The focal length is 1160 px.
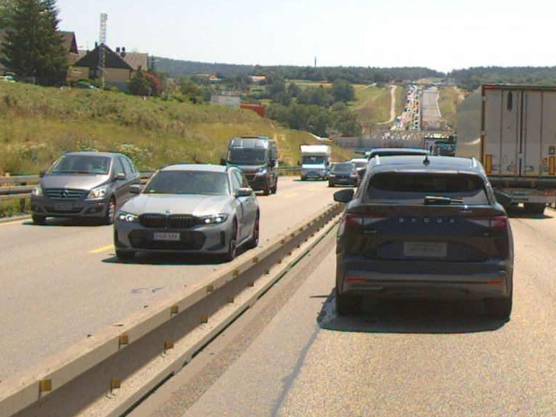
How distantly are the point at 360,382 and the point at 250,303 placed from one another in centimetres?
421

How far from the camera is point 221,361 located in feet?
30.7

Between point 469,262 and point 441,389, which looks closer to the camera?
point 441,389

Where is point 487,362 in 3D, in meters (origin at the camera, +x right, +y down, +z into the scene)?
(1.66, 1.17, 9.19)

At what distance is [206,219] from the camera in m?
18.7

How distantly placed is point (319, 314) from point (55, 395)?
6.26 metres

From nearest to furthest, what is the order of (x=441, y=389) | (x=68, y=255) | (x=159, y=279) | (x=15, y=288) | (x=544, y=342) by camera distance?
1. (x=441, y=389)
2. (x=544, y=342)
3. (x=15, y=288)
4. (x=159, y=279)
5. (x=68, y=255)

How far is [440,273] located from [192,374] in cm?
294

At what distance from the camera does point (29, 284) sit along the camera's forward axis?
14878 millimetres

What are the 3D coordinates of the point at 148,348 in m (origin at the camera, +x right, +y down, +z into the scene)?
(-0.87, 0.91, 8.17)

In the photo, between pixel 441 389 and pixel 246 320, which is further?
pixel 246 320

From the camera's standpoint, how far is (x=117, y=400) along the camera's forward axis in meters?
7.17

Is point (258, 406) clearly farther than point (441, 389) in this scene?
No

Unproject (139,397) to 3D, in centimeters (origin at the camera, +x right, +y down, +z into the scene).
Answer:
(-85, 112, 746)

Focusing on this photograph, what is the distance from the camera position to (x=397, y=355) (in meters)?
9.46

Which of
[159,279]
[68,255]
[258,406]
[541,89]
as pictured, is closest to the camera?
[258,406]

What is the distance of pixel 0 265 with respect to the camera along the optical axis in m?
17.5

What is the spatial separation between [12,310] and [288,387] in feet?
16.5

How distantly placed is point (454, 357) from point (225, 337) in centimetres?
217

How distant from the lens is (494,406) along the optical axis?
755cm

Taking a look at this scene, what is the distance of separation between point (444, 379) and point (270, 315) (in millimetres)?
3709

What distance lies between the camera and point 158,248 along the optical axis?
18.8 metres

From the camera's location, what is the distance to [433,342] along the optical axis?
10.2 metres
